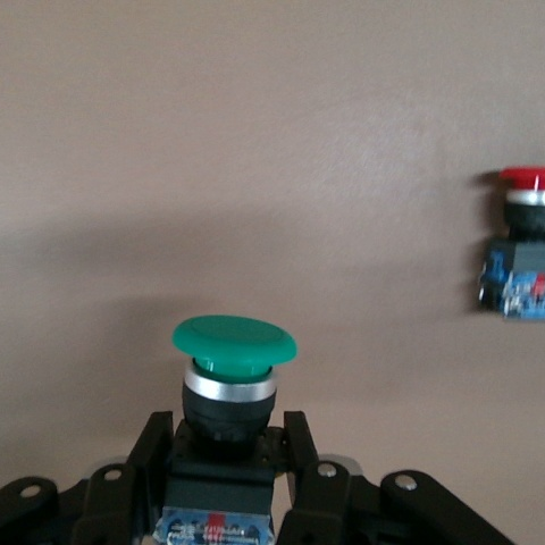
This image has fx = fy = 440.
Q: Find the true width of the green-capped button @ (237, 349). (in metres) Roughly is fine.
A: approximately 0.04 metres
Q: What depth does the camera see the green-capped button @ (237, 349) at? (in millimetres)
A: approximately 129 millimetres
